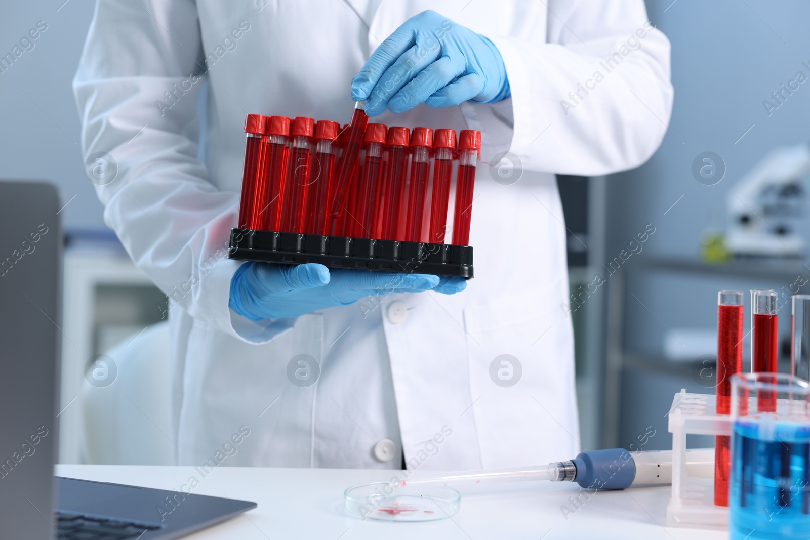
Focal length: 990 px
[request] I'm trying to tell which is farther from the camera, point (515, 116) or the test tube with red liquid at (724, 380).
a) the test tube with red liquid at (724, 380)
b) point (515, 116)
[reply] b)
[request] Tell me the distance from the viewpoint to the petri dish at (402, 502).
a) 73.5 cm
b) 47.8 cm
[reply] a)
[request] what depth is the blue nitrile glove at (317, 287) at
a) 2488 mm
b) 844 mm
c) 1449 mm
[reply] b)
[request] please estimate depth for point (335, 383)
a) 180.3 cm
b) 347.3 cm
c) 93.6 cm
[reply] c)
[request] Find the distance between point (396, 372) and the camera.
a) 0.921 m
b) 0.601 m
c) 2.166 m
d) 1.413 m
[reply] a)
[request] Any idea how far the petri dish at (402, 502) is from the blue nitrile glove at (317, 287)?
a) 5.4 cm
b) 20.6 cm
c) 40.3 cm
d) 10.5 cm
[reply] b)
